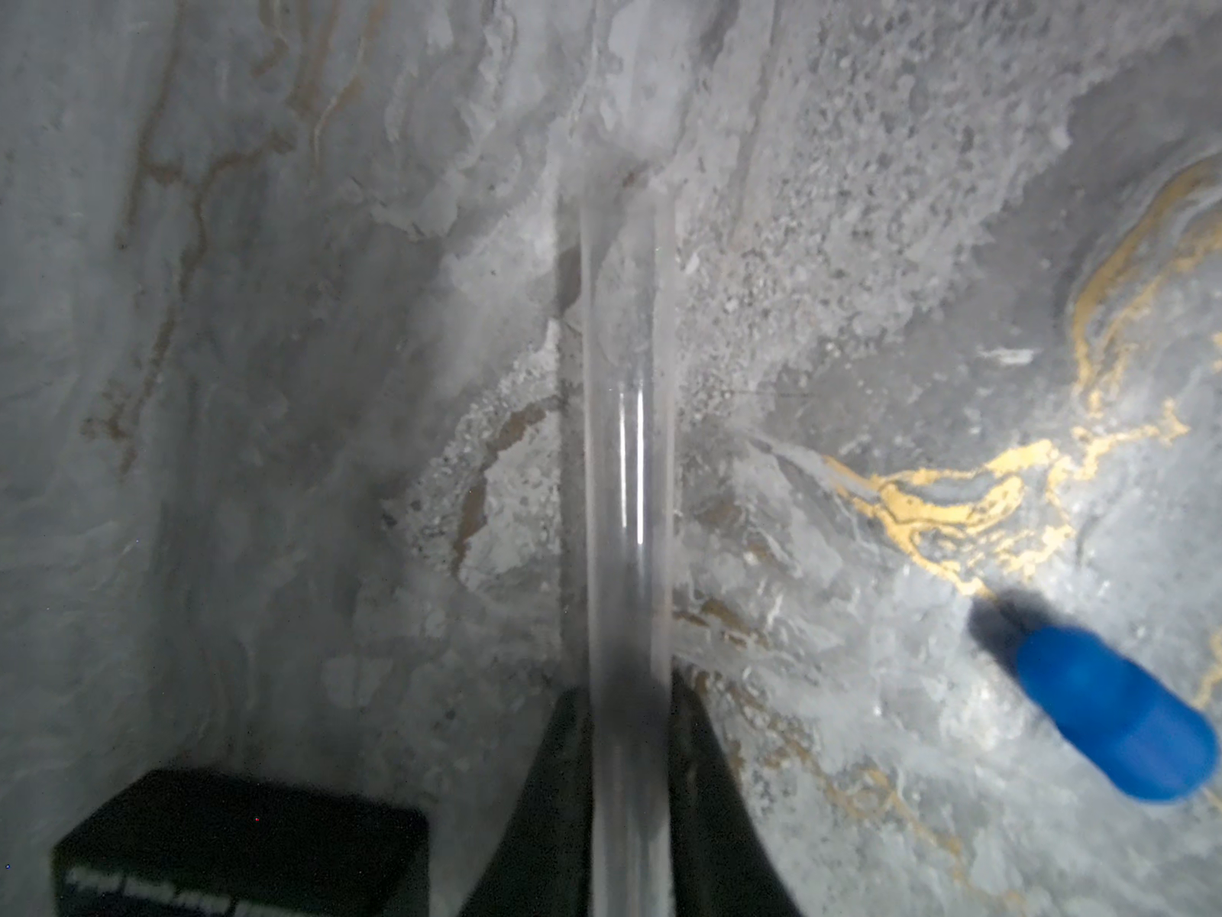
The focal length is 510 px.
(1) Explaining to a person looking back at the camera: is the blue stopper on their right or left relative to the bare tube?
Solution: left
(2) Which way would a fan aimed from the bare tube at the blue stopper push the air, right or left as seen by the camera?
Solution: right
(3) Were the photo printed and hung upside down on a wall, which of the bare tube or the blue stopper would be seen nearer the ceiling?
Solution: the blue stopper
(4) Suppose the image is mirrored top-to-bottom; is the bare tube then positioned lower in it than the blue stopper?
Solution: yes
